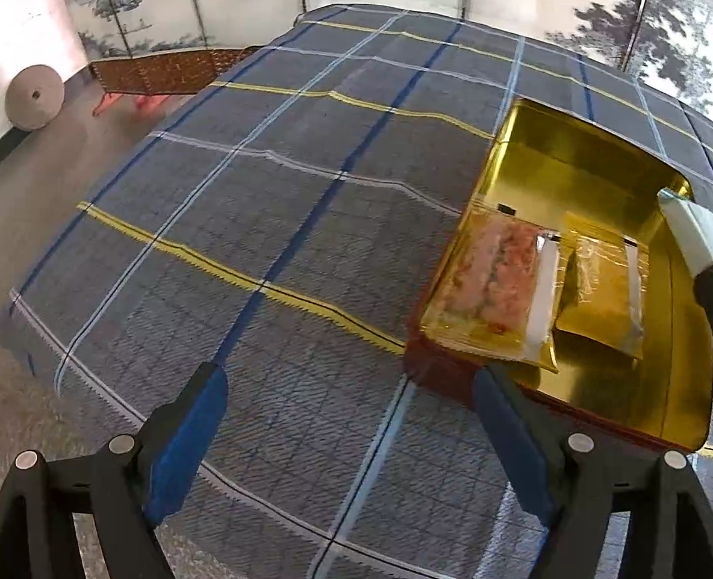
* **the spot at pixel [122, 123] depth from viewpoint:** 1521 mm
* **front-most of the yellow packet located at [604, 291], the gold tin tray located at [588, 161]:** The yellow packet
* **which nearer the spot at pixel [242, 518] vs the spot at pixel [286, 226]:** The spot at pixel [242, 518]
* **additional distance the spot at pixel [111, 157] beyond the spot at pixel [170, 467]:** 1297 mm
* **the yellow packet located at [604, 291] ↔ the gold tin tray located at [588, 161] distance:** 143 mm
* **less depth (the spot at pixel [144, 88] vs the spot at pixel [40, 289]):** The spot at pixel [40, 289]
